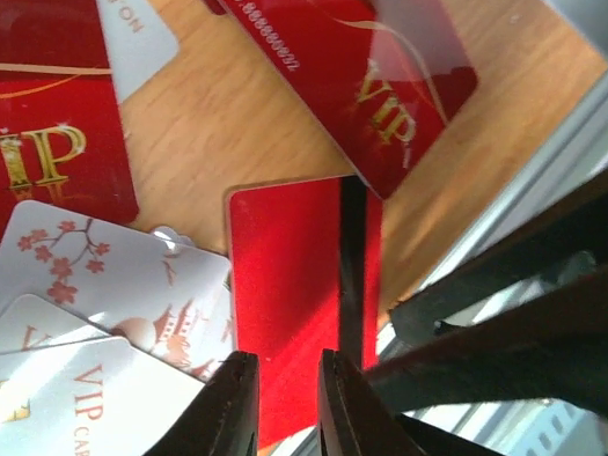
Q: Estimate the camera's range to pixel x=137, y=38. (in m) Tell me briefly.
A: I'd say 0.097 m.
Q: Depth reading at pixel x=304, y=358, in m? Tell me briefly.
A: I'd say 0.148 m.
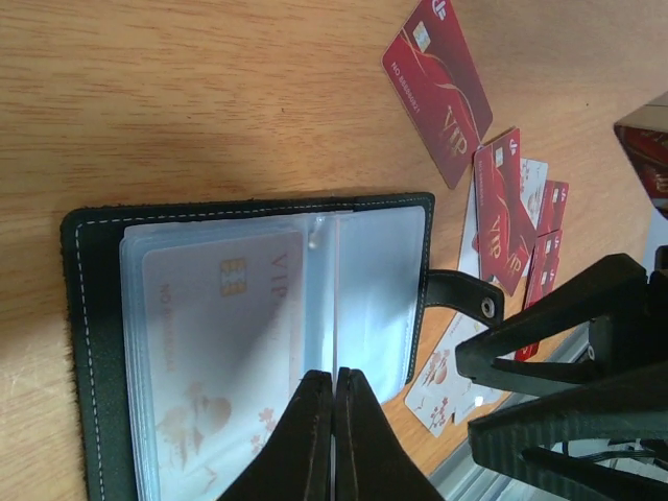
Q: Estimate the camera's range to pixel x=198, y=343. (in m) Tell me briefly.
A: I'd say 0.125 m.
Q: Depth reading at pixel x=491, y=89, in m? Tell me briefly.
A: I'd say 0.226 m.
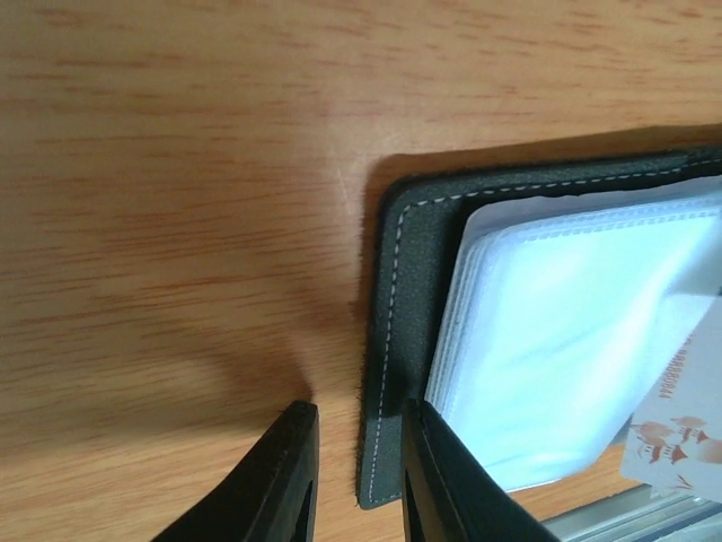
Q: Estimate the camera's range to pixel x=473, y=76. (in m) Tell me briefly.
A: I'd say 0.062 m.
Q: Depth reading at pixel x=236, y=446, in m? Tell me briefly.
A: I'd say 0.096 m.
